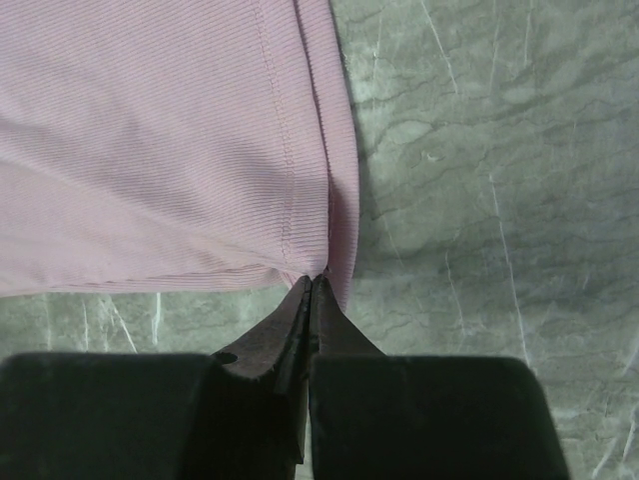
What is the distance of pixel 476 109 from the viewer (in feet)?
0.459

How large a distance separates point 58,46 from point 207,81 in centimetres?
7.6

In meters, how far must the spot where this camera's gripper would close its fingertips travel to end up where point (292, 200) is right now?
0.035

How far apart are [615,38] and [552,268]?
0.261 ft

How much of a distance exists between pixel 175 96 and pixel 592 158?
163mm

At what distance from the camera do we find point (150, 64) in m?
0.164

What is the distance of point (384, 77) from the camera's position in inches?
5.71

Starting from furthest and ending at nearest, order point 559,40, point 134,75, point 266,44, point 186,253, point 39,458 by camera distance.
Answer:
point 186,253, point 134,75, point 266,44, point 559,40, point 39,458

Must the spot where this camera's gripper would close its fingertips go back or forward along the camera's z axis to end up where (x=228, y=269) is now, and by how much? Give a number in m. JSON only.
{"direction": "forward", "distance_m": 0.037}

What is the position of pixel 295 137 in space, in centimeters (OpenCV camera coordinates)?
(-1.3, -4.0, 15.5)

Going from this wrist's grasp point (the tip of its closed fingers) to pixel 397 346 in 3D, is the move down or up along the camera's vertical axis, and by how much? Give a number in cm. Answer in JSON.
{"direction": "down", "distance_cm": 3.1}

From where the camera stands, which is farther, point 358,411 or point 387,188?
point 387,188

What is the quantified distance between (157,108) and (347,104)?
0.279ft

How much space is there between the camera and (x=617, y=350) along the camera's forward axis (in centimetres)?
15.3

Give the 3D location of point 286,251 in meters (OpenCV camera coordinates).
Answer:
(-0.016, 0.005, 0.154)

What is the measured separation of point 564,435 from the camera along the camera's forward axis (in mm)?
171

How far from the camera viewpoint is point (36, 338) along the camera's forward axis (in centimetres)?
25.2

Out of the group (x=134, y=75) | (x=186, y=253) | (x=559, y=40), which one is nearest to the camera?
(x=559, y=40)

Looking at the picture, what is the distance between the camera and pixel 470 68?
5.37 inches

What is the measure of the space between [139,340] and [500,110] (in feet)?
0.715

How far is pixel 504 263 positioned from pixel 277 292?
0.101 m

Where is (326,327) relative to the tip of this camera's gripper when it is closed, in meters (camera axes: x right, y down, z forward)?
(0.005, 0.003, -0.054)

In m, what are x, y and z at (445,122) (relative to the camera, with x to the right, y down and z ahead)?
(0.043, -0.043, 0.144)

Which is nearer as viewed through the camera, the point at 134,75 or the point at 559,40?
the point at 559,40

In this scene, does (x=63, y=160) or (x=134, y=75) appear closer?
(x=134, y=75)

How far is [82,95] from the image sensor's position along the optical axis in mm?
179

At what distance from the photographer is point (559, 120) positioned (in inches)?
5.27
